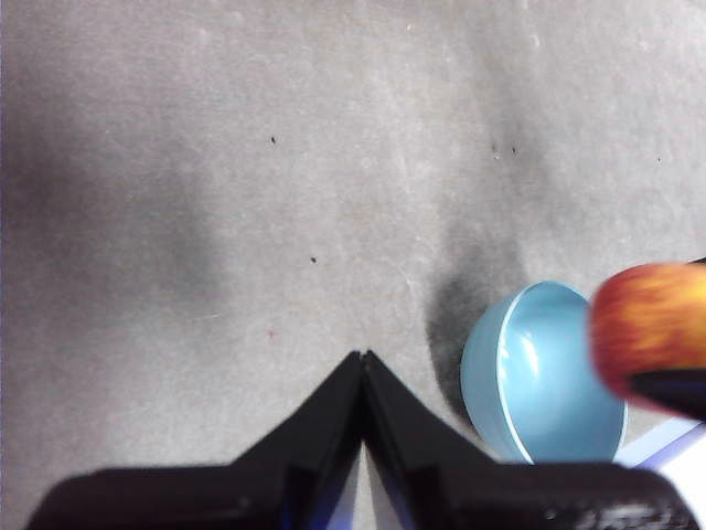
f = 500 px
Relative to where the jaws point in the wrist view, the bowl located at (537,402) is 144 mm down.
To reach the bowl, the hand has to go right.
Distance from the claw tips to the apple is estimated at 140 mm.
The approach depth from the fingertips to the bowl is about 194 mm.
